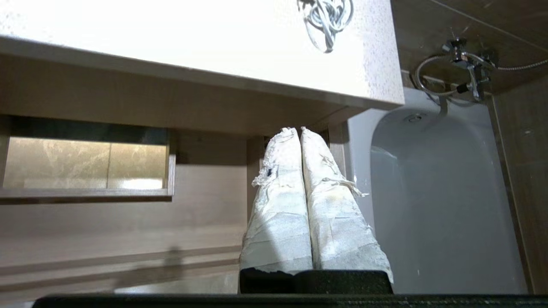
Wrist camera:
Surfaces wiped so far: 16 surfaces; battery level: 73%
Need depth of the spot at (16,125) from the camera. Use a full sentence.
Along the camera's viewing axis, the spot at (16,125) is 594 mm out.
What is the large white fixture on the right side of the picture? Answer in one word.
Bathtub
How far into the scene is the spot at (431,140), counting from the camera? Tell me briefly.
The depth at the spot at (431,140) is 1117 mm.
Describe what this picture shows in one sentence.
A gripper with two fingers wrapped in white tape is in a bathroom, below a pale counter with a coiled cable on it and beside a white bathtub with a tap and shower hose.
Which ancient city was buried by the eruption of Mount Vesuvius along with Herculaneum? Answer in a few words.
Pompeii
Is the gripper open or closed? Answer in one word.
Closed
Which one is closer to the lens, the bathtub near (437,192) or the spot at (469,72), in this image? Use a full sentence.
Of the bathtub near (437,192) and the spot at (469,72), the one in front from the camera's view is the spot at (469,72).
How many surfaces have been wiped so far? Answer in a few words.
16 surfaces
